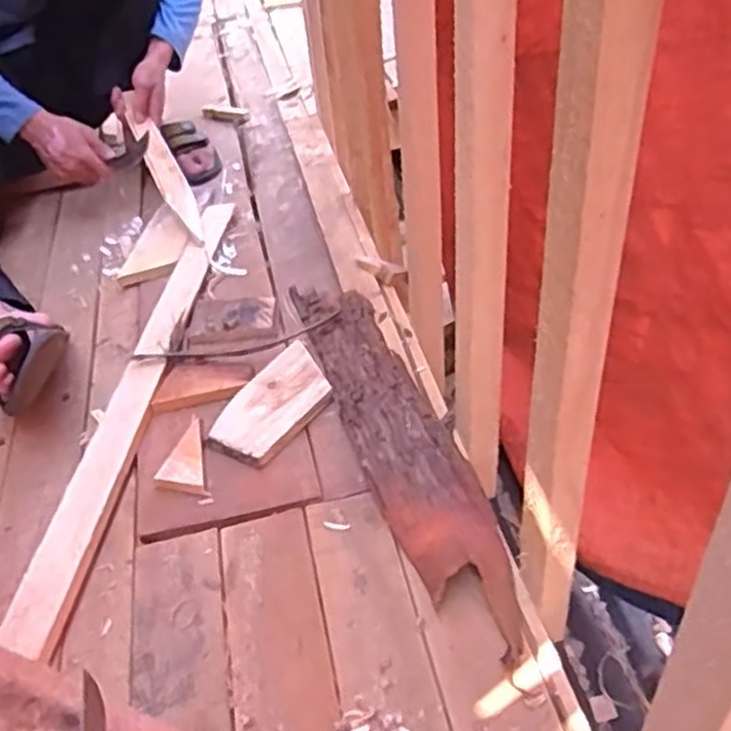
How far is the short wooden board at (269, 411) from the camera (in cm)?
90.6
